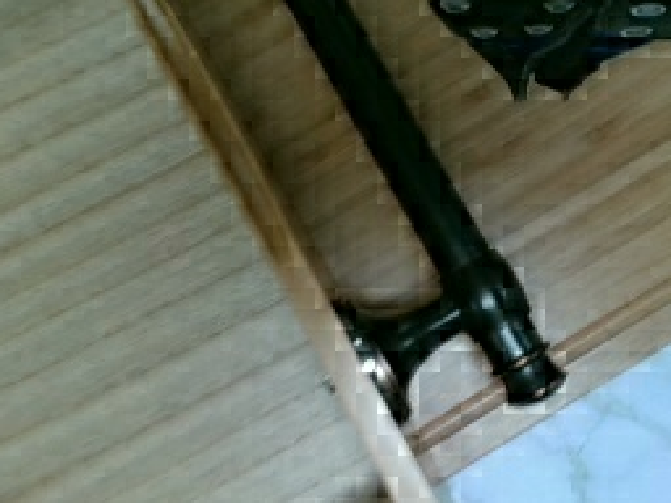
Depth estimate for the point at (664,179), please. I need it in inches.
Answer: 14
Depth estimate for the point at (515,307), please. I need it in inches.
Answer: 12
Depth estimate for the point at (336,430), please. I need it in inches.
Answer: 14
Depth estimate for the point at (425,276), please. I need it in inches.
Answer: 14
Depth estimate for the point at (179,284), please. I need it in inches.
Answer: 15
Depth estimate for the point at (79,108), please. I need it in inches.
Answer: 15
